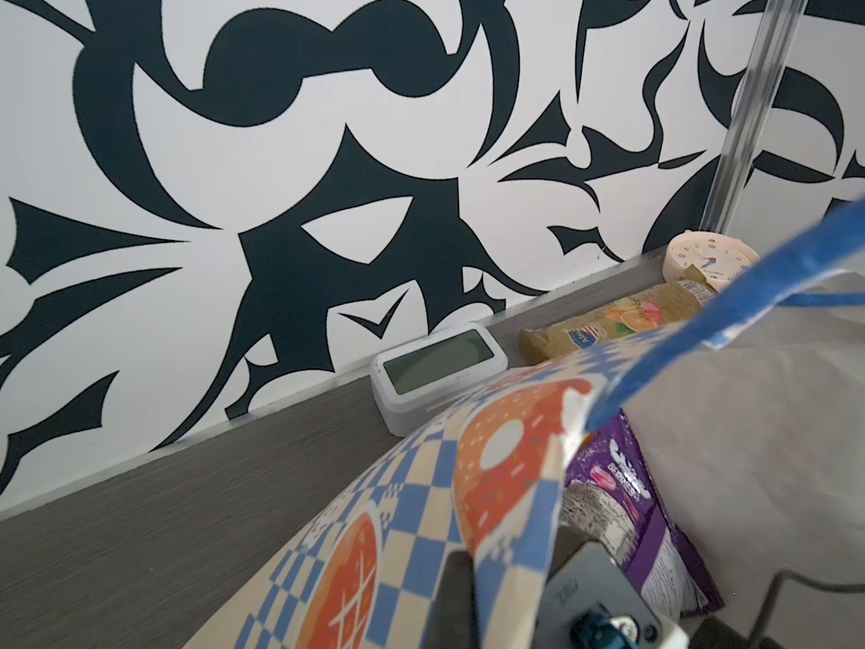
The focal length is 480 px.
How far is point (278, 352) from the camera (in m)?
0.529
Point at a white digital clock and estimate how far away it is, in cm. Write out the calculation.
Location: (431, 370)
Endpoints: (377, 405), (488, 331)
Apparent size = sqrt((488 - 377)**2 + (405 - 331)**2) = 133 px
Physical size ~ 14.3 cm
Distance from the camera = focal length * physical size / apparent size = 480 * 14.3 / 133 = 51.6 cm
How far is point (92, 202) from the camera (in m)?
0.375
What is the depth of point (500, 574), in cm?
7.8
